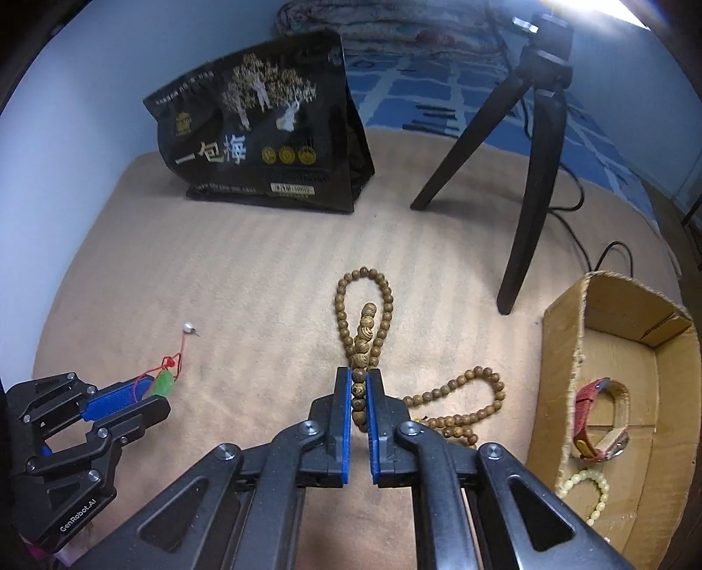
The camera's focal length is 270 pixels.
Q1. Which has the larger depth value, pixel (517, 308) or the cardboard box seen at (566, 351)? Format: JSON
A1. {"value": "pixel (517, 308)"}

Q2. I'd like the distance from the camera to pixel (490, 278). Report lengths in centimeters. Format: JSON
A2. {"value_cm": 19.3}

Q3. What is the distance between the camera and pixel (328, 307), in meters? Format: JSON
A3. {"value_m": 0.196}

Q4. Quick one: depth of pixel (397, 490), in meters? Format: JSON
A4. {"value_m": 0.136}

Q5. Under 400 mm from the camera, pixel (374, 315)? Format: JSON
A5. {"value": true}

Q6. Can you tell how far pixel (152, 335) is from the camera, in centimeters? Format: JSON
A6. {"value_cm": 20.4}

